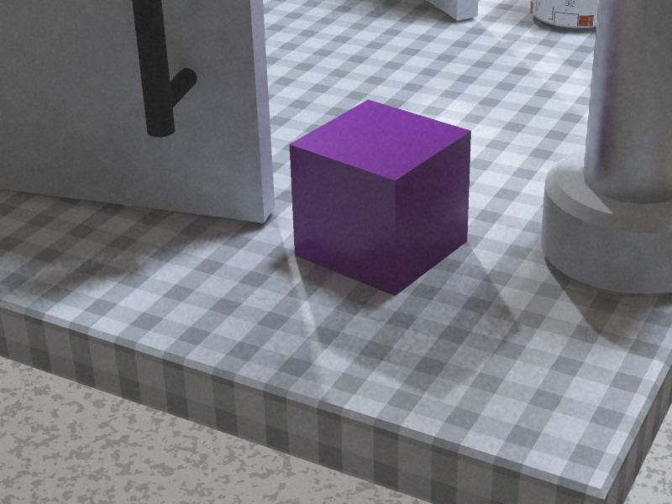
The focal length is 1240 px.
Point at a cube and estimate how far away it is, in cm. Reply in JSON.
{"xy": [380, 194], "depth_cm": 46.5}
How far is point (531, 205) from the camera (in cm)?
54.2
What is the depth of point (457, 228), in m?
0.507
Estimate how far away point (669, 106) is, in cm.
44.9
